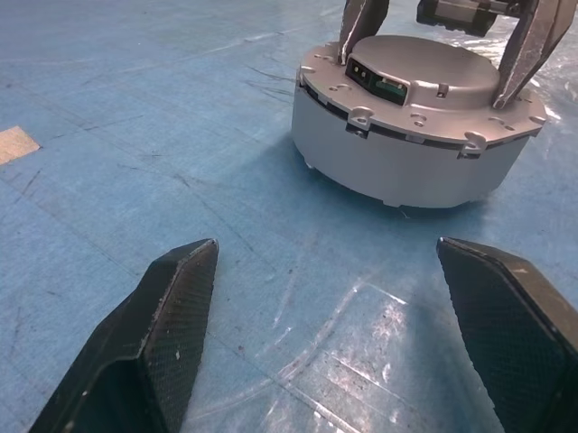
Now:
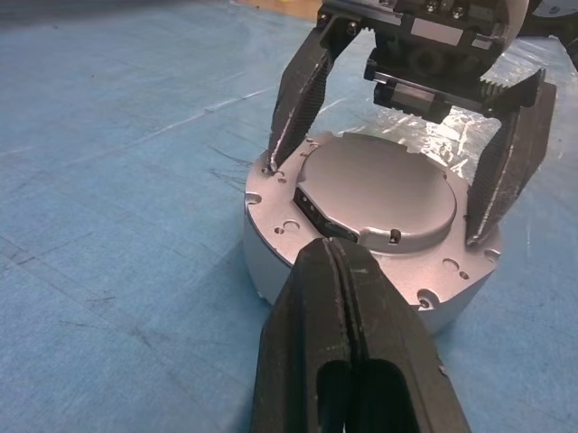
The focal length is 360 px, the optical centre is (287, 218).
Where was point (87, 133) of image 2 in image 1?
[139, 51]
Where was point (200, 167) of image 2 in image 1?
[237, 78]
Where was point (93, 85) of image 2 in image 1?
[145, 20]
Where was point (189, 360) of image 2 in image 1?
[219, 196]
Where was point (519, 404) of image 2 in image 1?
[508, 249]
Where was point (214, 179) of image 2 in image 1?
[248, 87]
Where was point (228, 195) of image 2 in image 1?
[261, 99]
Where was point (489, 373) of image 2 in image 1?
[483, 229]
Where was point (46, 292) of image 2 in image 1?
[107, 148]
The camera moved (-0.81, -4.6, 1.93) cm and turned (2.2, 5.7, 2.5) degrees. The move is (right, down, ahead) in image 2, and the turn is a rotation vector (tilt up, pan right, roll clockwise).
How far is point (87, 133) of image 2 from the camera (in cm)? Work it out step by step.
Same point in image 1: (139, 51)
Lens distortion: small
With the camera's turn undone = (139, 51) rotated by (-2.2, -5.7, -2.5) degrees = (91, 67)
Disparity in y = 67 - 133 = -66 px
Pixels from centre = 67 - 218 = -151 px
Depth = (focal length * move down - pixels from centre * move ahead) / disparity = (360 * (-4.6) - (-151) * 1.93) / (-66) = (-1656 - (-291.43)) / (-66) = -1364.57 / (-66) = 20.7 cm
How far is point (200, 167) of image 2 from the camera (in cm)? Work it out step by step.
Same point in image 1: (237, 78)
Lens distortion: small
With the camera's turn undone = (237, 78) rotated by (-2.2, -5.7, -2.5) degrees = (195, 94)
Disparity in y = 94 - 167 = -73 px
Pixels from centre = 94 - 218 = -124 px
Depth = (focal length * move down - pixels from centre * move ahead) / disparity = (360 * (-4.6) - (-124) * 1.93) / (-73) = (-1656 - (-239.32)) / (-73) = -1416.68 / (-73) = 19.4 cm
